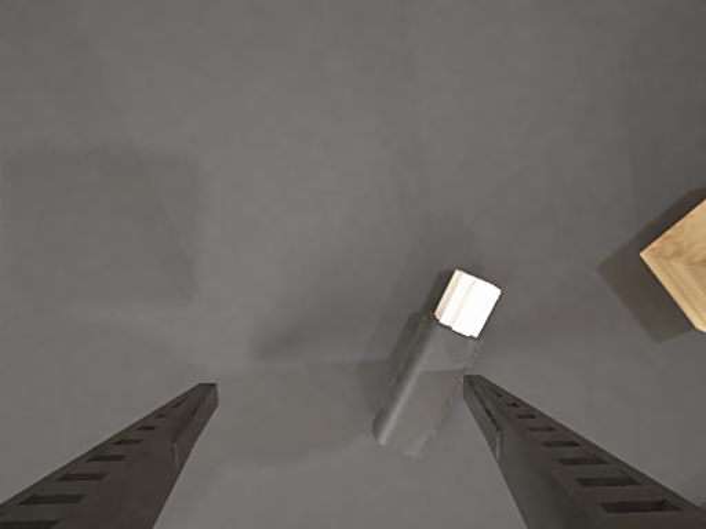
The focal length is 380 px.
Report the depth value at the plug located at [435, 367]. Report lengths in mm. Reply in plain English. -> The camera is 106 mm from the plug located at [435, 367].
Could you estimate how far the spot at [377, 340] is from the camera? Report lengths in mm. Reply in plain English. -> Close to 117 mm.
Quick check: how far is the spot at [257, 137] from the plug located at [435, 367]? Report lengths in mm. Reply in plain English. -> It's about 81 mm.
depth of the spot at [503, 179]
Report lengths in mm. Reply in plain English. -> Depth: 108 mm.
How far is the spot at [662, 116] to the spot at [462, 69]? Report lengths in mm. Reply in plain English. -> approx 59 mm
